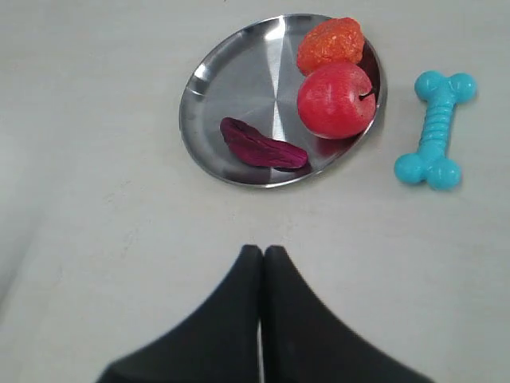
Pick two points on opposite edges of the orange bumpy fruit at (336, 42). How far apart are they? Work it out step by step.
Real span ≈ 7.4 cm
Opposite edges: (298, 51), (363, 36)
Apparent span = √((363 − 298)² + (51 − 36)²) = 67 px
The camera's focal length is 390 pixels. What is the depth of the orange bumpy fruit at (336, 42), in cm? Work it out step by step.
Distance = focal length × real span ÷ apparent span = 390 × 7.4 ÷ 67 = 43.1 cm
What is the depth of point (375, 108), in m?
0.433
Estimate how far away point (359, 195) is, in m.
0.415
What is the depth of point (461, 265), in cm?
35.6
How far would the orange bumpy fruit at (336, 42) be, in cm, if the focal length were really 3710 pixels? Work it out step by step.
Distance = focal length × real span ÷ apparent span = 3710 × 7.4 ÷ 67 = 409.8 cm
